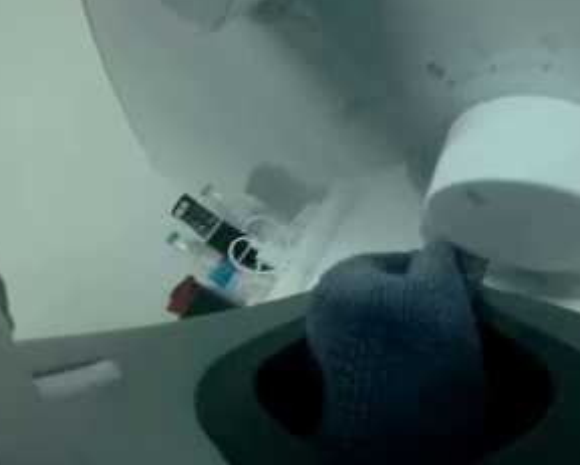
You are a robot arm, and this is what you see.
From this vantage point, how far off is the spot at pixel (206, 254)? Tell me briefly.
That's 76.3 cm.
For this image, determine the depth of the spot at pixel (234, 286). Tell me briefly.
Roughly 75.0 cm.
Estimate the camera's range to the spot at pixel (174, 238). Tell me briefly.
Looks like 73.6 cm.
